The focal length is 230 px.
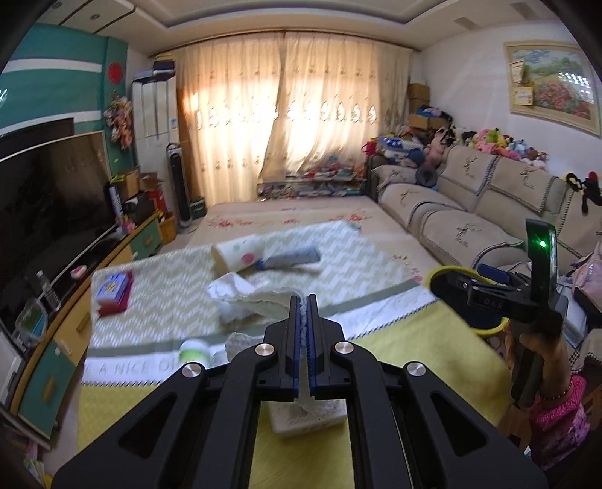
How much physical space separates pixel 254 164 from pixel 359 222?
156.7 centimetres

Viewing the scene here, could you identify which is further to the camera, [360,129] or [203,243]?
[360,129]

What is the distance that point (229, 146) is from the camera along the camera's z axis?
255.3 cm

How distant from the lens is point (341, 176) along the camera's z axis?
8.572 feet

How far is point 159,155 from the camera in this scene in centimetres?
198.8

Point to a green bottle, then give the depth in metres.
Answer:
(194, 348), 0.235 metres

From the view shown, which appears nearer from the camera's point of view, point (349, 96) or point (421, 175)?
point (421, 175)

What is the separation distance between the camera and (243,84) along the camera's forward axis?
219.2cm

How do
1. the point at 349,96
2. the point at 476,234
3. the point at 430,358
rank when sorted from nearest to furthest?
the point at 430,358 → the point at 476,234 → the point at 349,96

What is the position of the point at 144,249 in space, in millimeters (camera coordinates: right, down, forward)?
(-1285, 14, 1623)

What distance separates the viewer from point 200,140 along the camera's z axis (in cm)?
245.0

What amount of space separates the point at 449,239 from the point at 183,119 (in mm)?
2982

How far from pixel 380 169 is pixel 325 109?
1.077 metres

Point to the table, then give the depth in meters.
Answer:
[395, 346], 0.277 meters

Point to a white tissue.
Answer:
[245, 291]

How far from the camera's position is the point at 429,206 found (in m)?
1.525

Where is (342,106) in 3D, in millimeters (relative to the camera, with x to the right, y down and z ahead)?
(549, -1758, 2448)

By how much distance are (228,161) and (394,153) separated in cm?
195.5

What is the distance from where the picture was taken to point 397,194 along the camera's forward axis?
73.80 inches

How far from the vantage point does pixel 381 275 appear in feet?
1.378
